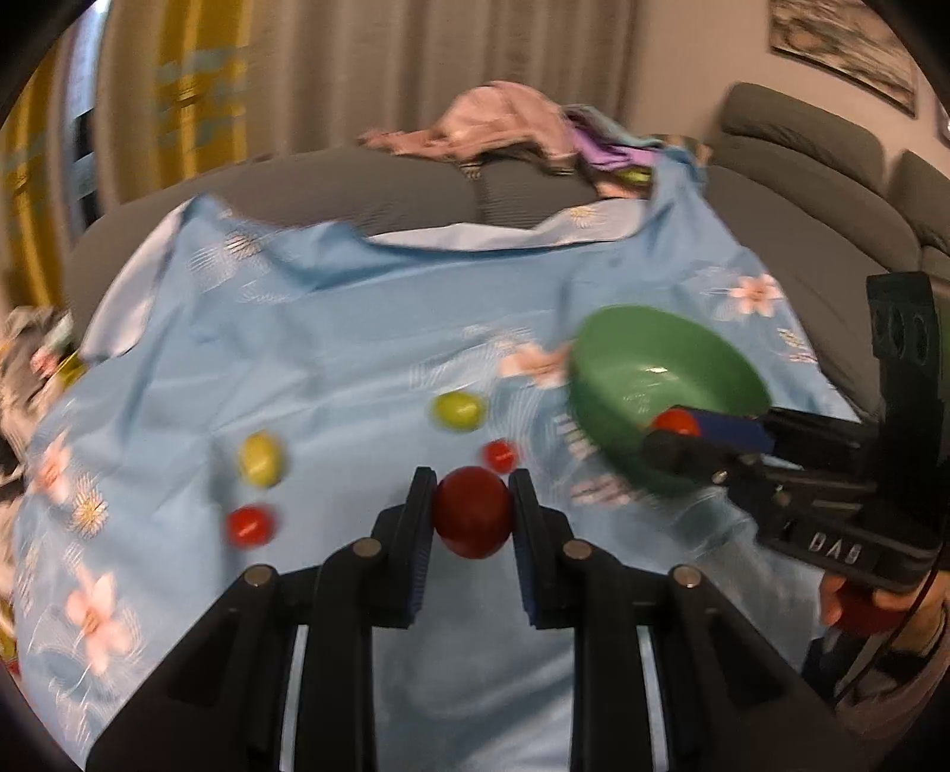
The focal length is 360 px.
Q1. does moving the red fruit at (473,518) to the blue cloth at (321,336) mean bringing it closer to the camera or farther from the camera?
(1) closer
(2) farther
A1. 2

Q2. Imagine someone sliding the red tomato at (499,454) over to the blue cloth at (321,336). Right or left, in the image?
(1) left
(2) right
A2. 1

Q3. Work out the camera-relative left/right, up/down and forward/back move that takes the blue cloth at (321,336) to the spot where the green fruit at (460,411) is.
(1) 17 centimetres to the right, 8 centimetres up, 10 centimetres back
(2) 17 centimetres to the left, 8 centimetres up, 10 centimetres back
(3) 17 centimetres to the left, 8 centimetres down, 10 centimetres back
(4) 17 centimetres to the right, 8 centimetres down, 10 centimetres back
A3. 4

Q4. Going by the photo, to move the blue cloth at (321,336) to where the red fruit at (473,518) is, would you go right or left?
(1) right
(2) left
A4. 1

